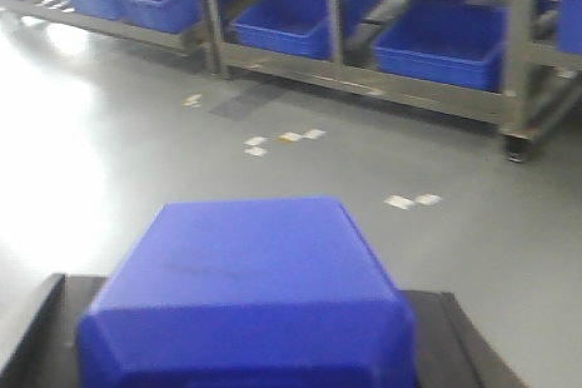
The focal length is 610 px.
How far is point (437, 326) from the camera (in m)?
0.097
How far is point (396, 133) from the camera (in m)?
2.128
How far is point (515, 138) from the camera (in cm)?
194.4
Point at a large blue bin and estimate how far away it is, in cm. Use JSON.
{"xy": [247, 339], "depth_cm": 7.6}
